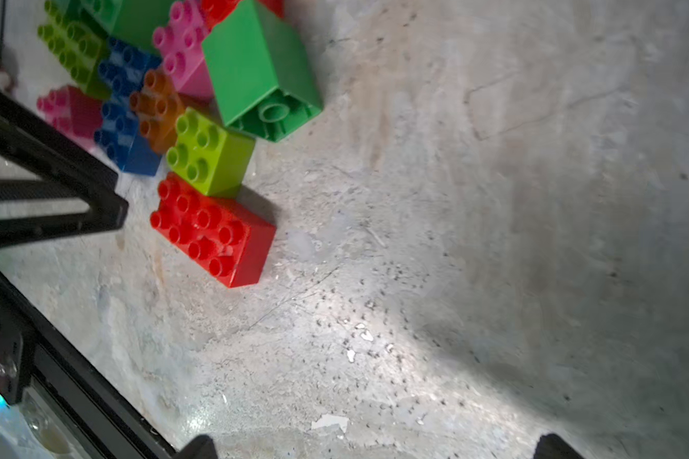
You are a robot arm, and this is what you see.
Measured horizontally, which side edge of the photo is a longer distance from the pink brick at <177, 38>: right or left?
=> Right
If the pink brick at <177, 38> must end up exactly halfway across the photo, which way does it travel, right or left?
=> Right
